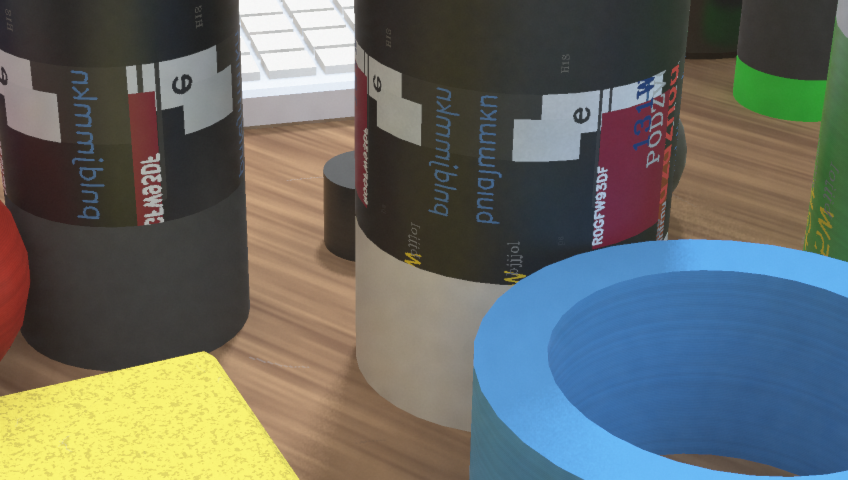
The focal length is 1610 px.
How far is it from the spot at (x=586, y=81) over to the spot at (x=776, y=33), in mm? 218 mm
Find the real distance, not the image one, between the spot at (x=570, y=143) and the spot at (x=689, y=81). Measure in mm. 245 mm
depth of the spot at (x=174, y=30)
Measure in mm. 364 mm
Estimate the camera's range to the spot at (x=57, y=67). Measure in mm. 363 mm
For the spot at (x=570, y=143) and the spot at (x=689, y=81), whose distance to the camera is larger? the spot at (x=689, y=81)
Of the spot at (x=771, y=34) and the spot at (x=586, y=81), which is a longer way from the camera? the spot at (x=771, y=34)
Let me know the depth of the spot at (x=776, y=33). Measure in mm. 537 mm
